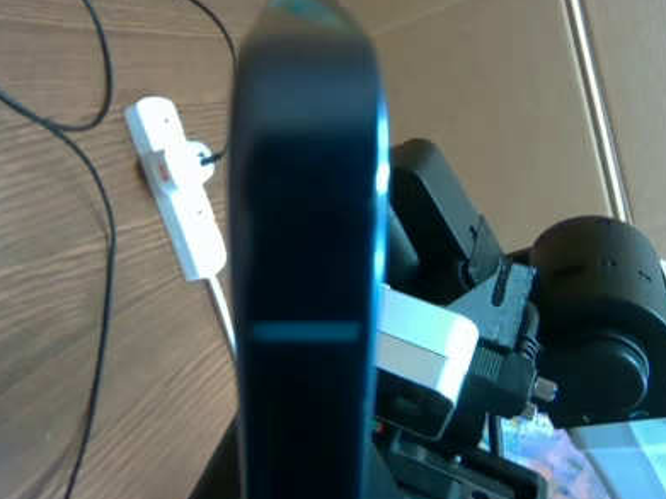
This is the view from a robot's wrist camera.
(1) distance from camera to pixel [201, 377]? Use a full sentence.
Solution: Relative to the camera, pixel [201, 377] sits at a depth of 0.617 metres.
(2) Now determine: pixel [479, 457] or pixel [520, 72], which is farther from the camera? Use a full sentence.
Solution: Between pixel [479, 457] and pixel [520, 72], the greater distance from the camera belongs to pixel [520, 72].
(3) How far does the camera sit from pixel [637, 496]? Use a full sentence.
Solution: Looking through the camera, pixel [637, 496] is about 0.260 metres away.
